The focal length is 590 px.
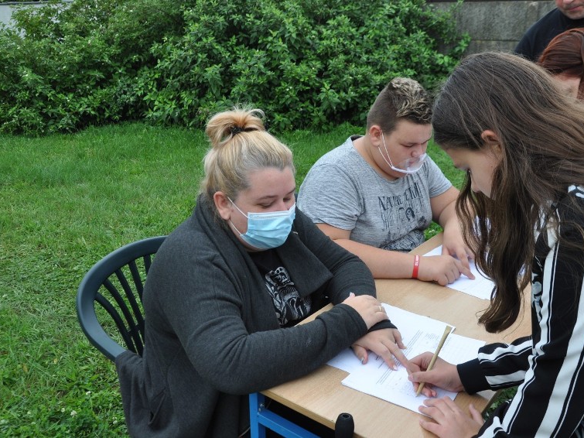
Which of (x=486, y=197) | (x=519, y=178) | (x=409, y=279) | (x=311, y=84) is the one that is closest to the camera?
(x=519, y=178)

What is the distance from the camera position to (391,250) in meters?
2.61

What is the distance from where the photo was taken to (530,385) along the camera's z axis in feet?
3.93

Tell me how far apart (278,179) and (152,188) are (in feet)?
11.5

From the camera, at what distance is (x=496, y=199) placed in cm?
129

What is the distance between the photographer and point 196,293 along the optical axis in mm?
1634

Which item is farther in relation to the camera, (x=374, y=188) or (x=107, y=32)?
(x=107, y=32)

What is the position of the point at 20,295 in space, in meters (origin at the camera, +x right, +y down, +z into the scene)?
(-1.65, 0.46, 3.60)

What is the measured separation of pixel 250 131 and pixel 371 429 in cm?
103

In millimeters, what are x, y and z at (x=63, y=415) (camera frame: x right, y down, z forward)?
(-1023, 879, 2647)

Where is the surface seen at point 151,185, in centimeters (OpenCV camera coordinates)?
(-124, -30, 523)

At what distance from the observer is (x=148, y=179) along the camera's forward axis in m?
5.34

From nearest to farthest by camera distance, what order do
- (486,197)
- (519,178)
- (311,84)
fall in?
(519,178) → (486,197) → (311,84)

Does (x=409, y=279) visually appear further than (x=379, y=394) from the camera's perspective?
Yes

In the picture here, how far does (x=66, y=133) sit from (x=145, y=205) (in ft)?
9.01

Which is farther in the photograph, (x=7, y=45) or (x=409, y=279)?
(x=7, y=45)

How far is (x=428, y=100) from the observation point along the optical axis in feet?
8.28

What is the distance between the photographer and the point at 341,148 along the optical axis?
2686mm

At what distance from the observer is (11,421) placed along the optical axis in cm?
262

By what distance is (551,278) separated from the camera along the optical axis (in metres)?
1.13

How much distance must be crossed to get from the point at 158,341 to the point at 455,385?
88 cm

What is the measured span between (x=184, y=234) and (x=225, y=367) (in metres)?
0.44

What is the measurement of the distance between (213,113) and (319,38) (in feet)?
5.11
